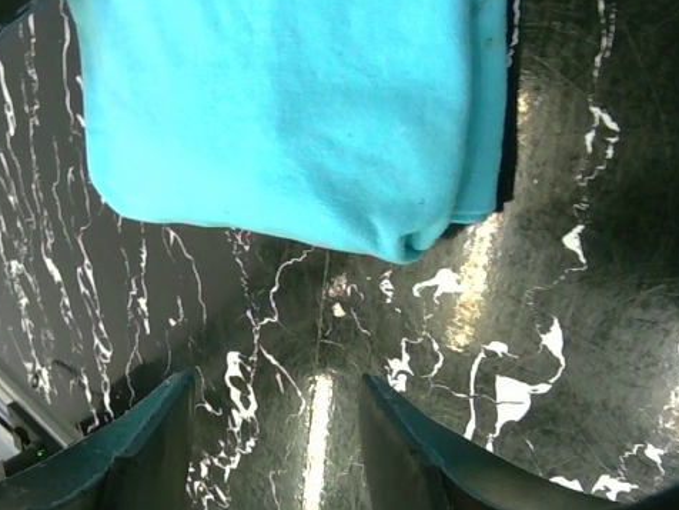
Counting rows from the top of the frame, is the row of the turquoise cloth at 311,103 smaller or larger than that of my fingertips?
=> The row number is smaller for the turquoise cloth at 311,103.
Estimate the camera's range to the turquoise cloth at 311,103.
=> Roughly 18.1cm from the viewpoint.
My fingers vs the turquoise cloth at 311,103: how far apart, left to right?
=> Maybe 1.2cm to the right.
